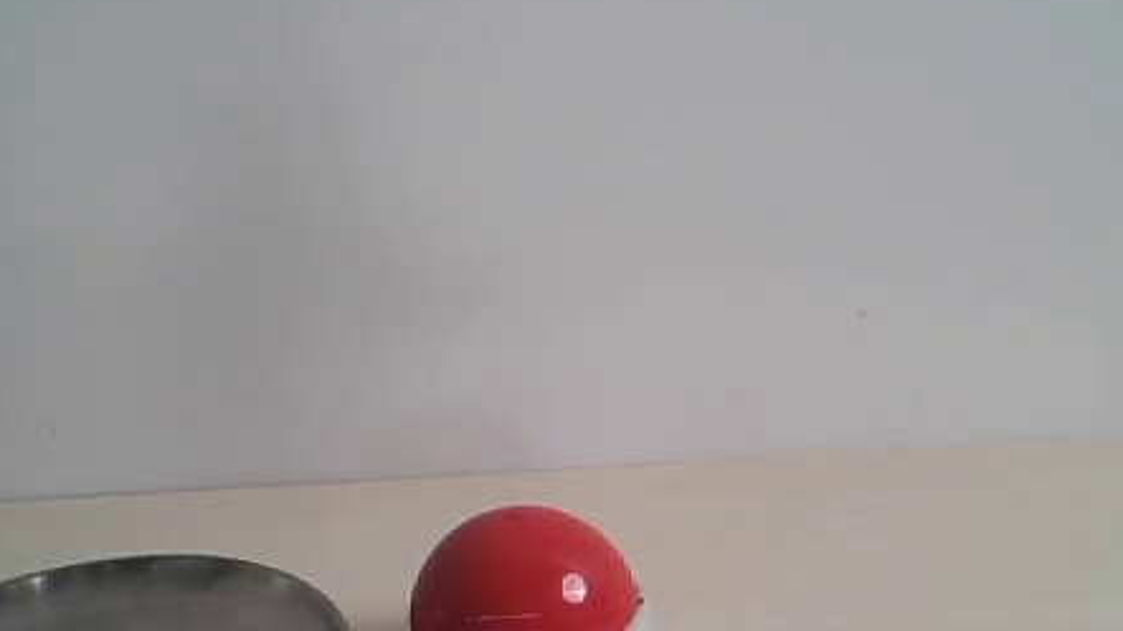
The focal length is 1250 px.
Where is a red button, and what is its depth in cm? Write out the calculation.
Location: (526, 586)
Edge pixels: (414, 589), (637, 589)
Span in pixels = 637 - 414 = 223 px
Real span ~ 8.7 cm
Depth = focal length * real span / span in pixels = 1250 * 8.7 / 223 = 48.8 cm
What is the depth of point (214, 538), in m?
0.685
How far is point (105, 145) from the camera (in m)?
0.655
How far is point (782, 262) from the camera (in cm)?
64.4
